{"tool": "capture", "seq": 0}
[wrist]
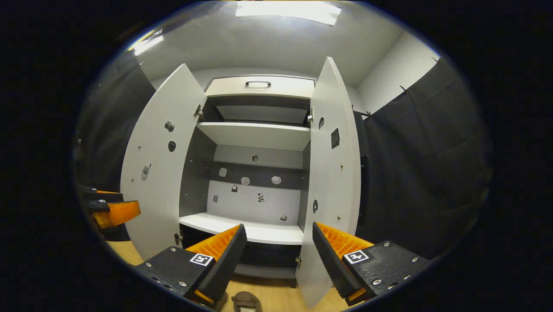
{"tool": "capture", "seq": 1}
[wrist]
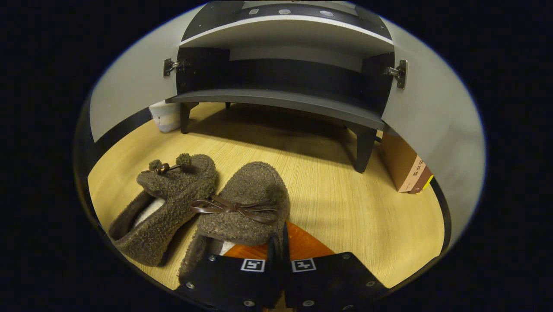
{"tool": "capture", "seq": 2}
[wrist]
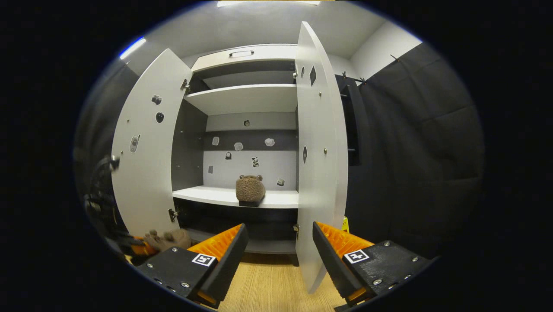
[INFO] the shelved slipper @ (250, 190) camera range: 35 cm.
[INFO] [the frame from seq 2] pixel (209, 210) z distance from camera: 65 cm.
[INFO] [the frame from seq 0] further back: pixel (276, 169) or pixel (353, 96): Pixel (353, 96).
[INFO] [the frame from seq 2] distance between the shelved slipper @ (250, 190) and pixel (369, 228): 92 cm.
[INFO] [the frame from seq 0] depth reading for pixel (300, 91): 50 cm.
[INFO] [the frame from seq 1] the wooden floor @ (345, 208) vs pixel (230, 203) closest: Pixel (230, 203).
